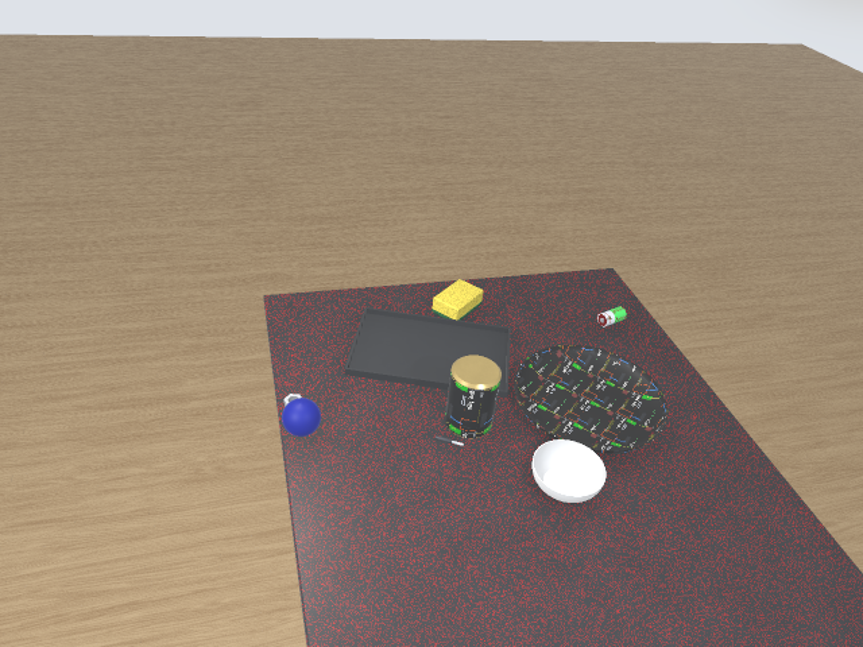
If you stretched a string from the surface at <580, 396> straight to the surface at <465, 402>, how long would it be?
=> 239 mm
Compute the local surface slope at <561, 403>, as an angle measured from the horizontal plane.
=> 0 deg
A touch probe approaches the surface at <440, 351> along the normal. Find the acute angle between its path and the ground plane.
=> 90 deg
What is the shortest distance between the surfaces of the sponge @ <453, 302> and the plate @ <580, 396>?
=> 164 mm
